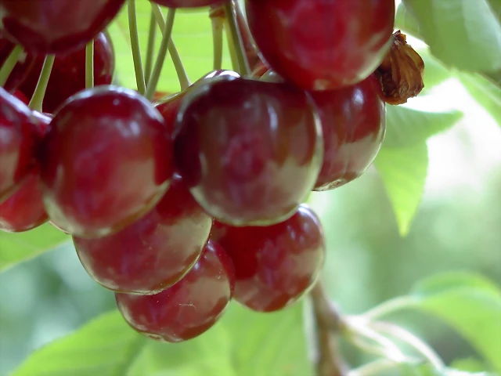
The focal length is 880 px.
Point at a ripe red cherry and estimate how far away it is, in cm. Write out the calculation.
Location: (104, 161)
Opposite edges: (77, 235), (131, 91)
Size in the image = √((131 − 77)² + (235 − 91)²) = 154 px
True size ≈ 2.2 cm
Depth = focal length × true size / size in the image = 880 × 2.2 / 154 = 12.6 cm
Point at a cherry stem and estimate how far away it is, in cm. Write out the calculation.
Location: (161, 54)
Opposite edges: (149, 99), (174, 8)
Size in the image = √((174 − 149)² + (99 − 8)²) = 94 px
True size ≈ 1.5 cm
Depth = focal length × true size / size in the image = 880 × 1.5 / 94 = 14.0 cm
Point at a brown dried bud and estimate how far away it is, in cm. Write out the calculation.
Location: (401, 72)
Opposite edges: (398, 103), (402, 34)
Size in the image = √((402 − 398)² + (103 − 34)²) = 69 px
True size ≈ 1.2 cm
Depth = focal length × true size / size in the image = 880 × 1.2 / 69 = 15.3 cm
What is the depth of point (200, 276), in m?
0.163
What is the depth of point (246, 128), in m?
0.129
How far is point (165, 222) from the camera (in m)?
0.142
